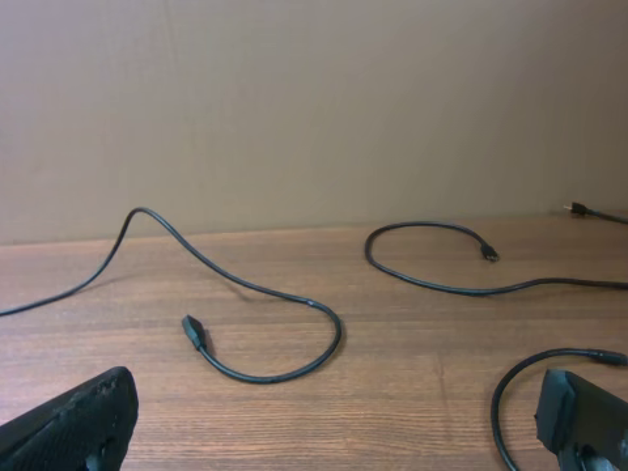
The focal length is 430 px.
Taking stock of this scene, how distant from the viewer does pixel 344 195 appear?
2.032 feet

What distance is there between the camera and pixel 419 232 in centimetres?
58.9

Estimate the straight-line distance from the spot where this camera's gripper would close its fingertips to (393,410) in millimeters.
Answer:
249

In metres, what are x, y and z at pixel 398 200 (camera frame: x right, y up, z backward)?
(0.124, 0.051, -0.616)

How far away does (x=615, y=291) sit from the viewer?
41.9 cm

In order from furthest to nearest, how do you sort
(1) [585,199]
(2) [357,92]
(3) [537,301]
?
(1) [585,199], (2) [357,92], (3) [537,301]

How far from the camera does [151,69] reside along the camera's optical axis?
0.56 m

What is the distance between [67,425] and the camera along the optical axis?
2.89 inches

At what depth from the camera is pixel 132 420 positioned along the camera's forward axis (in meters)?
0.10

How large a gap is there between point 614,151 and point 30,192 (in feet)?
2.77

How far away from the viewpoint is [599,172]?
571mm

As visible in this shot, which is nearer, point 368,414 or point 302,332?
point 368,414

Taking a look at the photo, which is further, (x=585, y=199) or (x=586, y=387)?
(x=585, y=199)

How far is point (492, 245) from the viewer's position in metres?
0.53

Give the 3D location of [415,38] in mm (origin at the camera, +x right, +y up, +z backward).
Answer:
(127, 246, -519)

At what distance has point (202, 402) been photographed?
34.7 centimetres

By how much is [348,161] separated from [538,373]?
0.37m

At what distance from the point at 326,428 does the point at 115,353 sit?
226 millimetres

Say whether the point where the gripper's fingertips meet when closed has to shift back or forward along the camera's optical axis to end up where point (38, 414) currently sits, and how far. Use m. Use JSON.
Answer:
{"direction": "back", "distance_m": 0.023}

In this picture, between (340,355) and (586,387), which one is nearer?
(586,387)

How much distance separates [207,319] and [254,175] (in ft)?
0.79

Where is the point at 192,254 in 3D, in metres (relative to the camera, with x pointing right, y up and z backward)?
(-0.164, -0.026, -0.594)

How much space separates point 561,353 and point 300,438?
0.23 metres

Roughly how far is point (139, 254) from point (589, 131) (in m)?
0.64

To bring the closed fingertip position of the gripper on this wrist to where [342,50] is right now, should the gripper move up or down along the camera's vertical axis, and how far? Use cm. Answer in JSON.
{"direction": "up", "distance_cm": 26.9}

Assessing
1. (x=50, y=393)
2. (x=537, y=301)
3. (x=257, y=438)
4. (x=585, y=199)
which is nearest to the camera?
(x=257, y=438)

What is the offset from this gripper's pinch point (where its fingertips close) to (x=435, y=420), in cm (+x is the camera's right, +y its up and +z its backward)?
(8.2, -10.1, -20.9)
